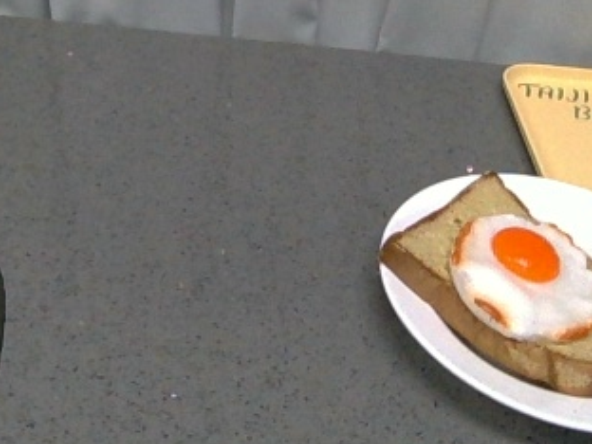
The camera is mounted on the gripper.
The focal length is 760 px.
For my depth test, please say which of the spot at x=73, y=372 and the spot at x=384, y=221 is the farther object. spot at x=384, y=221
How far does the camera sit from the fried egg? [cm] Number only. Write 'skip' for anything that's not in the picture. 43.5
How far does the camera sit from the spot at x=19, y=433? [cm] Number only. 37.5
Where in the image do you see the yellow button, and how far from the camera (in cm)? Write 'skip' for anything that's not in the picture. skip
